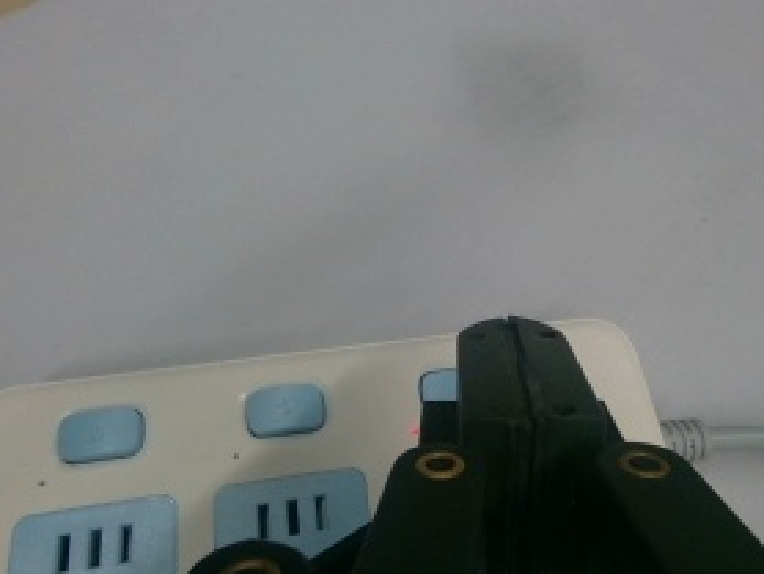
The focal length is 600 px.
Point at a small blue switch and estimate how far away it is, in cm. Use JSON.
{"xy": [100, 432], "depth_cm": 13.7}
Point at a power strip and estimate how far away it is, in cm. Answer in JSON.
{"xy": [125, 471], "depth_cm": 13.5}
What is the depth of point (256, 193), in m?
0.204
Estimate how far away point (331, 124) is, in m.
0.219
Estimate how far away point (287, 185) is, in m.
0.207
